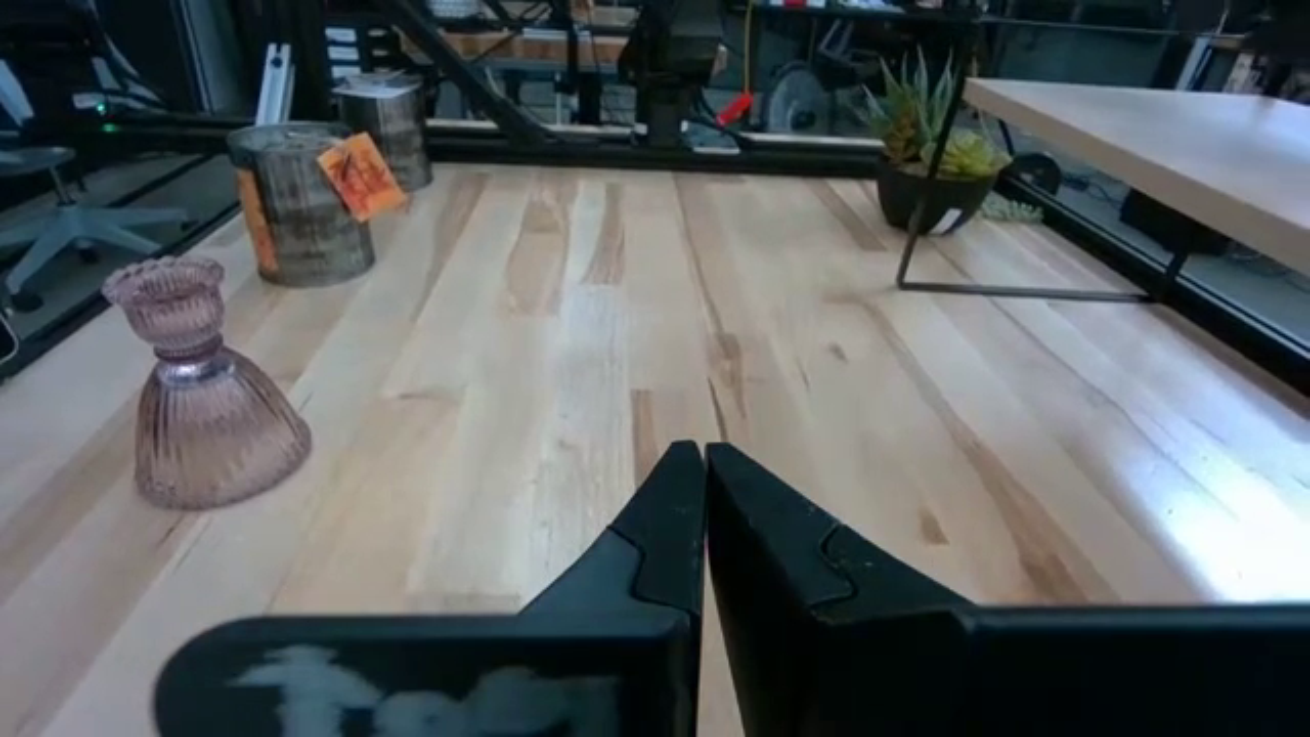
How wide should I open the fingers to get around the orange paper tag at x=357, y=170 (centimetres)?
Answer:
3.5 cm.
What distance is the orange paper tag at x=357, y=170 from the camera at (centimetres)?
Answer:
42.4 cm.
